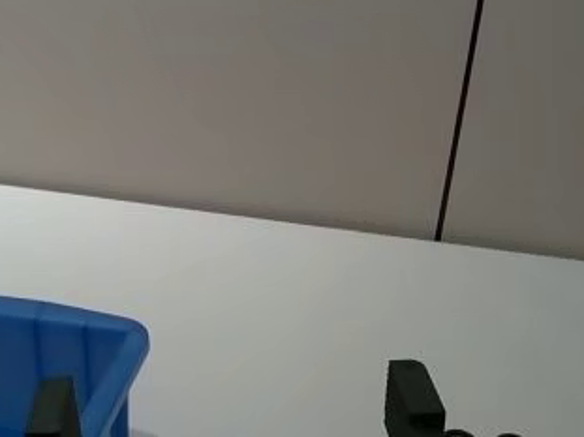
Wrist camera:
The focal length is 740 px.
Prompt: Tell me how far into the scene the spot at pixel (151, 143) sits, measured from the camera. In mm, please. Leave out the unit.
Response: 555

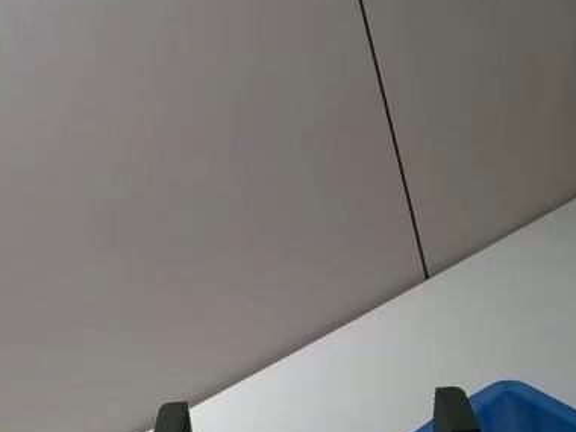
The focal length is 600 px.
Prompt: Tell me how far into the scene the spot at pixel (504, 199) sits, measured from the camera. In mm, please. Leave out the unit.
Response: 682

